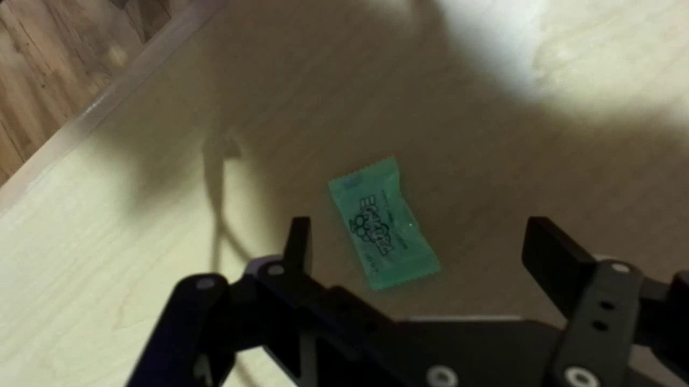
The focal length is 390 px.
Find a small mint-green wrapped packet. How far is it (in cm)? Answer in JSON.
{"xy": [385, 228], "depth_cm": 19.2}
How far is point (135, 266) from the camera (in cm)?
23.7
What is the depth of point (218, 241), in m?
0.220
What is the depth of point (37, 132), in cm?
119.3
